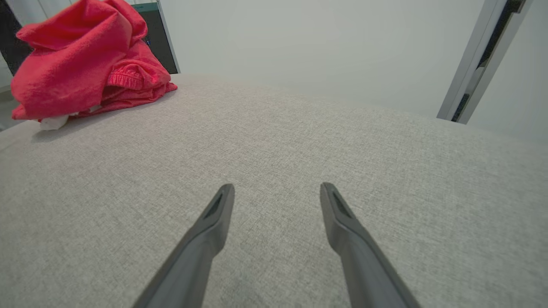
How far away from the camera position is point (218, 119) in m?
0.26

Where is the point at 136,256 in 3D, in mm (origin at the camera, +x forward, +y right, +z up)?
(121, -79, -60)

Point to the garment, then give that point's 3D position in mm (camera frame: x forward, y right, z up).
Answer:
[81,64], at (244, -228, 106)

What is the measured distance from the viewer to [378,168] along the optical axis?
0.548 feet

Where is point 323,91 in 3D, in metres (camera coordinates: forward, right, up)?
(0.592, 0.141, 0.172)

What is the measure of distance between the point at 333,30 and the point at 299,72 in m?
0.14

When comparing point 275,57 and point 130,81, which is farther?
point 275,57

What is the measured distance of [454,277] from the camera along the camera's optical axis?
0.10 m

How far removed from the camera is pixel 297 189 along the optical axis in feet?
0.50

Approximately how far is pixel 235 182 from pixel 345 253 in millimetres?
105

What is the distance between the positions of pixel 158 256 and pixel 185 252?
0.07 meters

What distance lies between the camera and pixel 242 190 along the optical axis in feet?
0.51

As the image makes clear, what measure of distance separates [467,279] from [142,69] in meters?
0.38

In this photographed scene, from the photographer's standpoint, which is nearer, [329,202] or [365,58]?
[329,202]

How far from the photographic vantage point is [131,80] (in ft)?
0.92

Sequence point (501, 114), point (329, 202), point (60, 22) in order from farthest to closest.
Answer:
1. point (501, 114)
2. point (60, 22)
3. point (329, 202)

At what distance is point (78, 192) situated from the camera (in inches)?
6.67

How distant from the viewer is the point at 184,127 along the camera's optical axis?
9.78 inches
